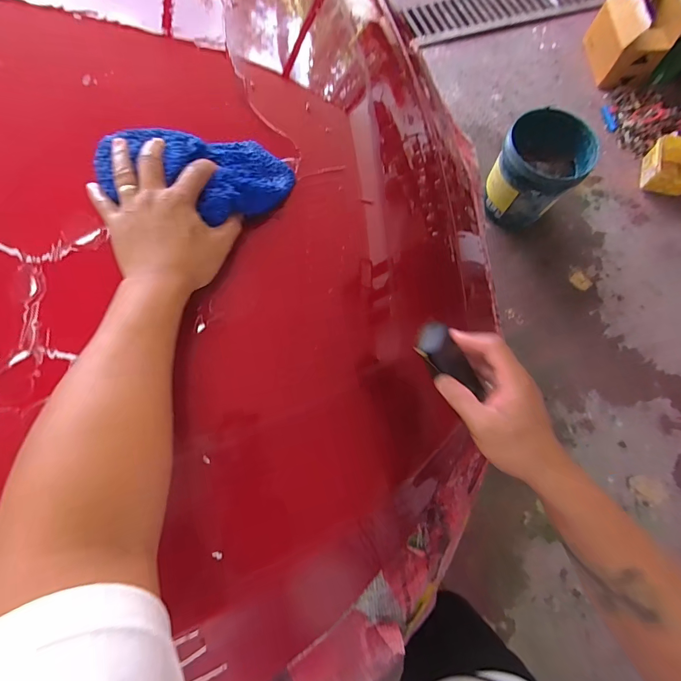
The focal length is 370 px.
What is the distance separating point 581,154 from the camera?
140.5cm

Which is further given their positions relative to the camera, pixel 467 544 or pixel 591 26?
pixel 591 26

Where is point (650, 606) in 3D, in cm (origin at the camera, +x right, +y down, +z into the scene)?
(25.6, 21.9, 30.2)

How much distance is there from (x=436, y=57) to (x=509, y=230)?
1.141 meters

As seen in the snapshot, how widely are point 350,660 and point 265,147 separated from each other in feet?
2.068

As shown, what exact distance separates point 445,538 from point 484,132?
6.387 ft

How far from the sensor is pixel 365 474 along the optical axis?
0.621 meters

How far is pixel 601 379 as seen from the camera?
147.1cm

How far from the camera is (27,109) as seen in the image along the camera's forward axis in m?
0.422

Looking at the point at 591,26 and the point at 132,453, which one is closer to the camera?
the point at 132,453

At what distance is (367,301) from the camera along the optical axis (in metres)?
0.823

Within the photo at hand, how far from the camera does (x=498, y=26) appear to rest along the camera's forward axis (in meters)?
2.082

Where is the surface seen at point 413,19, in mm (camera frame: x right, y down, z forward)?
(422, -1849, 2107)

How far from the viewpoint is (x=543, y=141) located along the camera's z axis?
4.870 ft

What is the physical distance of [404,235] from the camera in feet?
2.672

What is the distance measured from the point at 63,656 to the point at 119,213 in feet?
1.185

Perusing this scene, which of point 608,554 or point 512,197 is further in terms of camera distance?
point 512,197

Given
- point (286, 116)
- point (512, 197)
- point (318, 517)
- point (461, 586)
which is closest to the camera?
point (286, 116)

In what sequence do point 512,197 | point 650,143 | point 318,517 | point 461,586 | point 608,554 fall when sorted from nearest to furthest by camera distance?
point 608,554
point 318,517
point 461,586
point 512,197
point 650,143

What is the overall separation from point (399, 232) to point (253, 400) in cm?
48.0

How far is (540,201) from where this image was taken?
1373 millimetres

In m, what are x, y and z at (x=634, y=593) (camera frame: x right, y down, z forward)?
(0.247, 0.213, 0.308)

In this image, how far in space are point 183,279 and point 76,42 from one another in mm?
387
